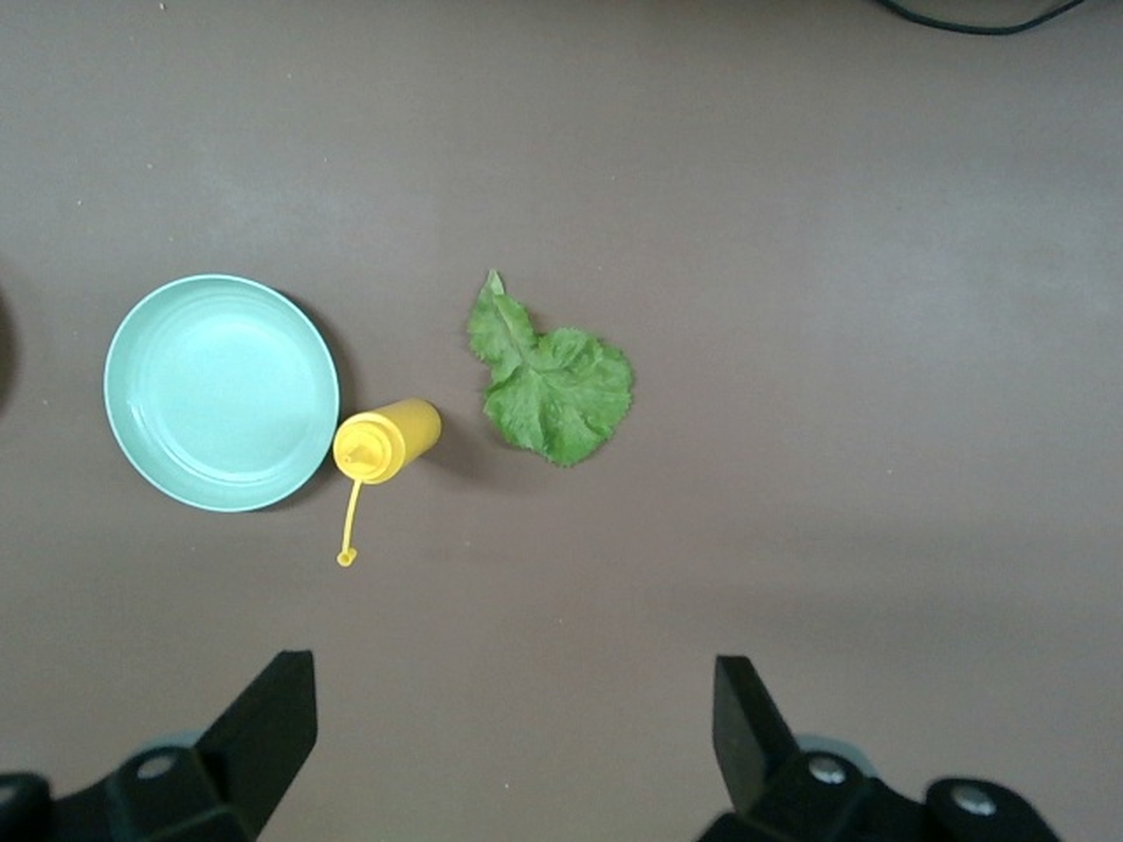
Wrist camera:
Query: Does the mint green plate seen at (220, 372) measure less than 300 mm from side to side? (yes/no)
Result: yes
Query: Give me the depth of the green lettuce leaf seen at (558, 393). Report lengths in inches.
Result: approximately 22.3 in
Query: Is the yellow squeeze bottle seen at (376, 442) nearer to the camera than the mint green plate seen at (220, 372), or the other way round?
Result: the yellow squeeze bottle
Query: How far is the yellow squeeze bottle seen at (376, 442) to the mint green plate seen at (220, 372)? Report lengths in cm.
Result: approximately 23.3 cm
